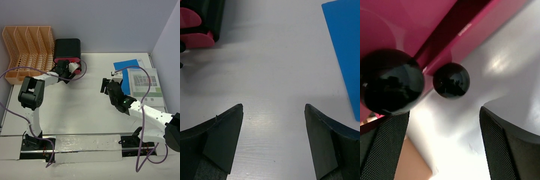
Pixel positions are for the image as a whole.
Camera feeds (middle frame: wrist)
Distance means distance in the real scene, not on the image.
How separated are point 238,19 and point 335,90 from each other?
1.070 ft

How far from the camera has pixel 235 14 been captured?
16.87 inches

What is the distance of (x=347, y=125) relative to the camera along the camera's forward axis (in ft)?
0.90

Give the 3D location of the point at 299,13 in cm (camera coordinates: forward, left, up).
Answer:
(38.6, -7.8, 20.5)

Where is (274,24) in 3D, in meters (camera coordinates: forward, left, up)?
(0.389, -0.012, 0.173)

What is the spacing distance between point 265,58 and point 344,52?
0.606 ft

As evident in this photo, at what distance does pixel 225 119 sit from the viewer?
0.11 m

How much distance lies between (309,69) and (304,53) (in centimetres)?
4.3

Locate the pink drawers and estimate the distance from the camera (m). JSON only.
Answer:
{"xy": [185, 26], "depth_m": 0.345}

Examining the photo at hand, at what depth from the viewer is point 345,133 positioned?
0.07m

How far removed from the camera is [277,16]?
0.40 meters

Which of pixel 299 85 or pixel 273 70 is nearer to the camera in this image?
pixel 299 85

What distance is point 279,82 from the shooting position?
0.33 m

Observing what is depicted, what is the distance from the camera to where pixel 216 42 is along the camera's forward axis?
0.41 meters

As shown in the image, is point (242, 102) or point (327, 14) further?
point (327, 14)

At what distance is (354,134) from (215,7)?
40.8 cm

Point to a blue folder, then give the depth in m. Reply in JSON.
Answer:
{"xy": [353, 56], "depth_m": 0.315}

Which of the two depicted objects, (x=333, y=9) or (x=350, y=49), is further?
(x=333, y=9)

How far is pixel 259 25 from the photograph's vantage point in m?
0.40
